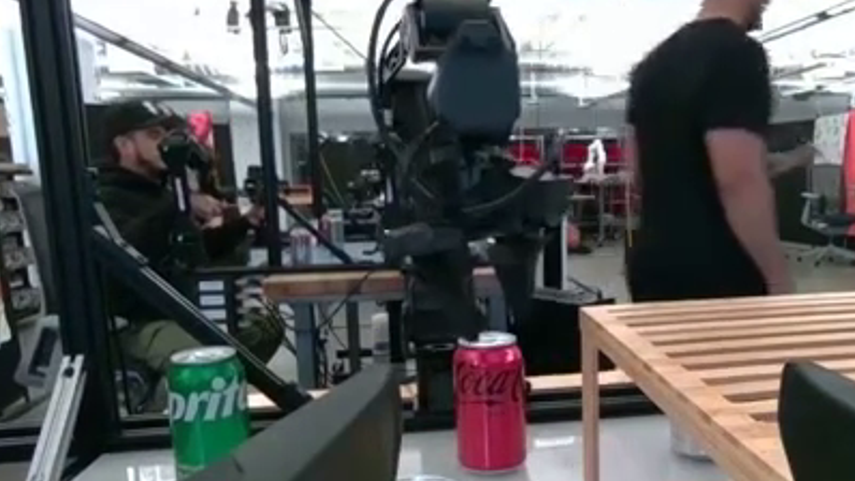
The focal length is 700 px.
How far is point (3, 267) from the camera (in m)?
3.467
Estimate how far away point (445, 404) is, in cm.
77.8
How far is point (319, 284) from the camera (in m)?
2.298
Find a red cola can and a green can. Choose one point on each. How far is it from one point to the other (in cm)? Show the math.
Red cola can: at (490, 372), depth: about 64.4 cm
Green can: at (209, 415), depth: about 61.6 cm
Offset across the image: about 25.1 cm
Depth offset = 64.4 - 61.6 = 2.8 cm
Straight-line distance = sqrt(offset across the image^2 + depth offset^2) = sqrt(25.1^2 + 2.8^2) = 25.3 cm
